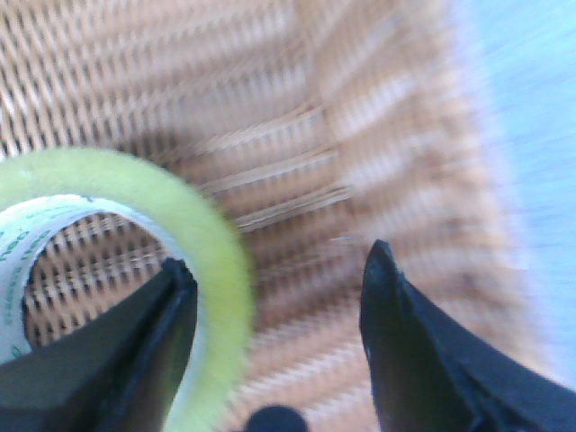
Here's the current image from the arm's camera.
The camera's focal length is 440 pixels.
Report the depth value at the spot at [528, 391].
That's 2.5 inches.
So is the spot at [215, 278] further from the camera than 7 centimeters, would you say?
Yes
